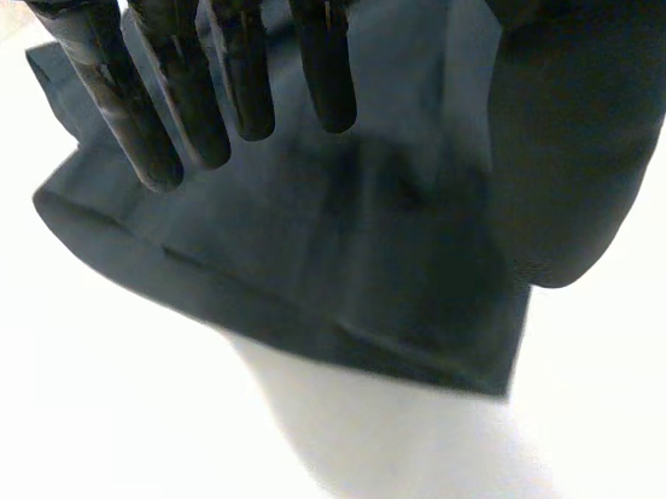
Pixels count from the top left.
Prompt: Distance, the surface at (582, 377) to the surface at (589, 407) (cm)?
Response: 1.4 cm.

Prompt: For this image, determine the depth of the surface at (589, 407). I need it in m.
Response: 0.223 m.

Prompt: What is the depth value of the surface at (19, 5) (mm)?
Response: 633 mm.

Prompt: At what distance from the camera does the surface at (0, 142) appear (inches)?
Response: 15.7 in.

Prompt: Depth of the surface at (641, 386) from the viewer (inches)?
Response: 8.8 in.

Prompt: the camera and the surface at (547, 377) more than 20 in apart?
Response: No.

